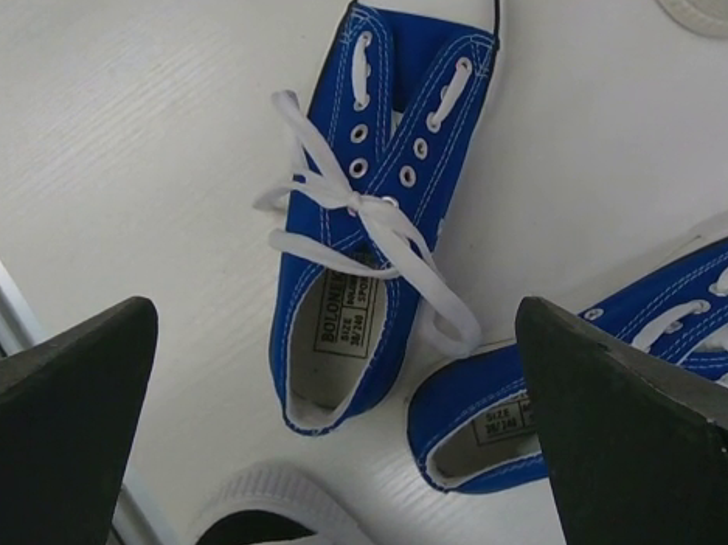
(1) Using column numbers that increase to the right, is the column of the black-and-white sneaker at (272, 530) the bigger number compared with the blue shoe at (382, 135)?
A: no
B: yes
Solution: A: no
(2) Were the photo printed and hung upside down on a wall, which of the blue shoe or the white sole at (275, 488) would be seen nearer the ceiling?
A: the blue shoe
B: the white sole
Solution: B: the white sole
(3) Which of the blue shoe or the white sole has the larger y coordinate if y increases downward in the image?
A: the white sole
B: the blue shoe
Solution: A: the white sole
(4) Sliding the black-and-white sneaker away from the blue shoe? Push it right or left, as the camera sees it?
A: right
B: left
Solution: B: left
